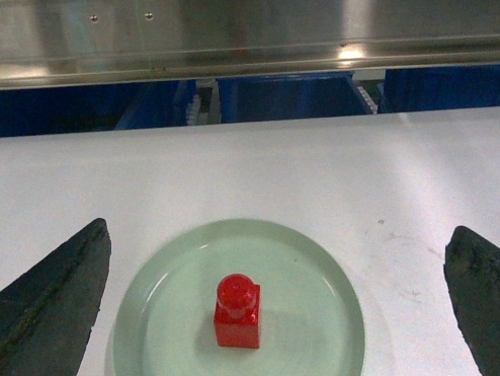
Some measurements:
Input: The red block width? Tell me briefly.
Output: Close to 3.1 cm.
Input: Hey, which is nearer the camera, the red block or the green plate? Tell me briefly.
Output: The red block, it seems.
